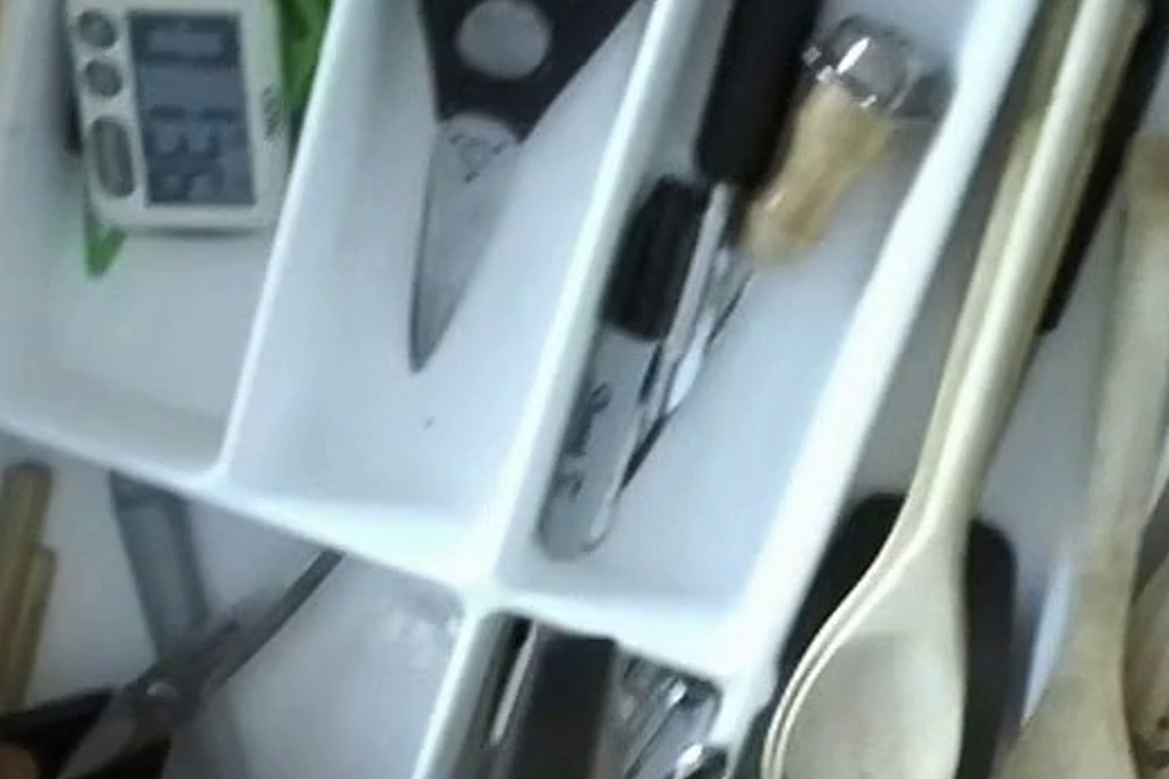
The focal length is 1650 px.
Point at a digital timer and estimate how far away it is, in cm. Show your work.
Location: (185, 104)
Opposite edges: (74, 111), (285, 91)
Apparent span = √((285 - 74)² + (111 - 91)²) = 212 px
Actual span ≈ 6.4 cm
Depth = focal length · actual span / apparent span = 1650 · 6.4 / 212 = 49.8 cm
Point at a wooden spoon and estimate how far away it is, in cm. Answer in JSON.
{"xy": [875, 748], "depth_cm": 51.6}
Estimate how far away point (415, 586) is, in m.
0.56
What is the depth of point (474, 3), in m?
0.50
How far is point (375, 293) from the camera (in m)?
0.55
